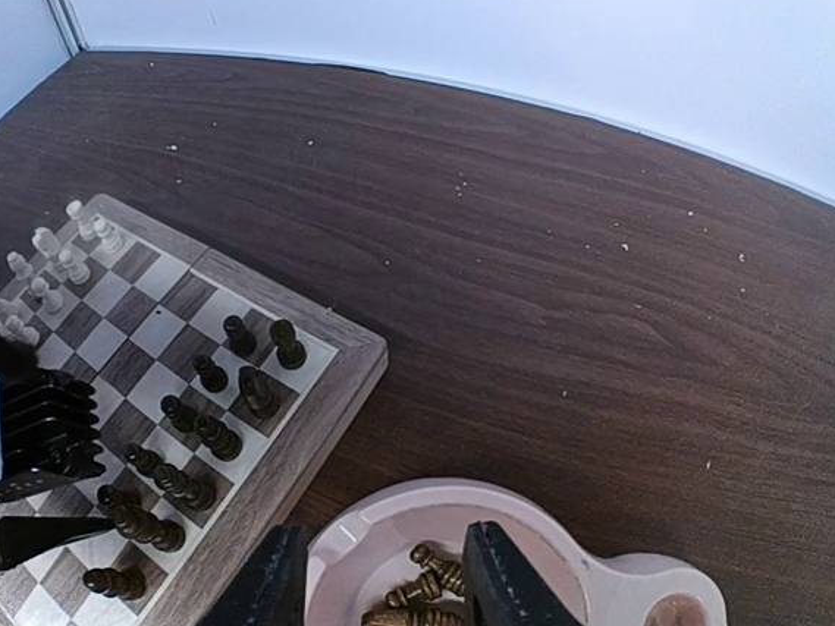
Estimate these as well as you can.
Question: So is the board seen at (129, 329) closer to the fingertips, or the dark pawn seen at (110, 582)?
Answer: Closer one's the dark pawn.

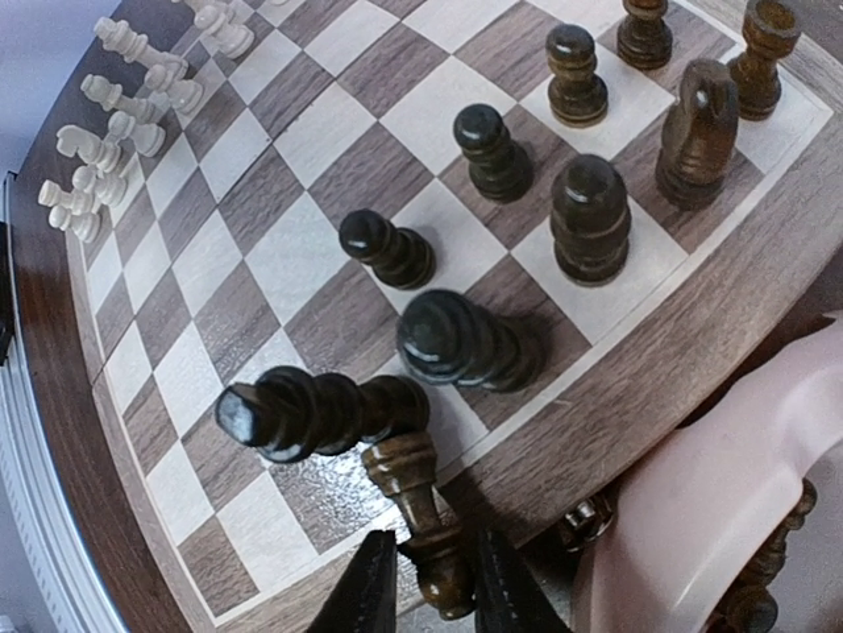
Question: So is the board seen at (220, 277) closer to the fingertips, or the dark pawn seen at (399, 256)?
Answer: Closer one's the dark pawn.

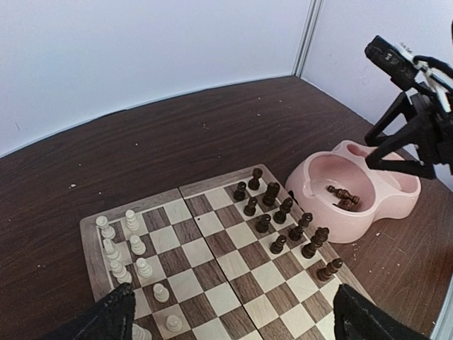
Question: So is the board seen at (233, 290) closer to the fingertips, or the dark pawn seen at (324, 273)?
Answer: Closer one's the board.

